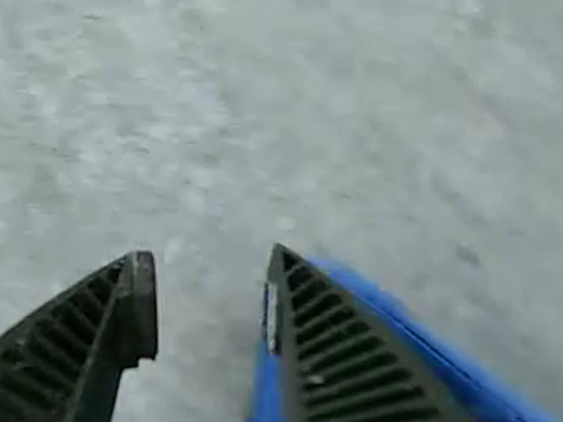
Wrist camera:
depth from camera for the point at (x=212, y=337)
19.5 cm.
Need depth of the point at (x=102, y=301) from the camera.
12.0 cm.
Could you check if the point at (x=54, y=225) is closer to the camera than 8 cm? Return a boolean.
False
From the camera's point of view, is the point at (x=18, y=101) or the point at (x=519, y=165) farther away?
The point at (x=519, y=165).
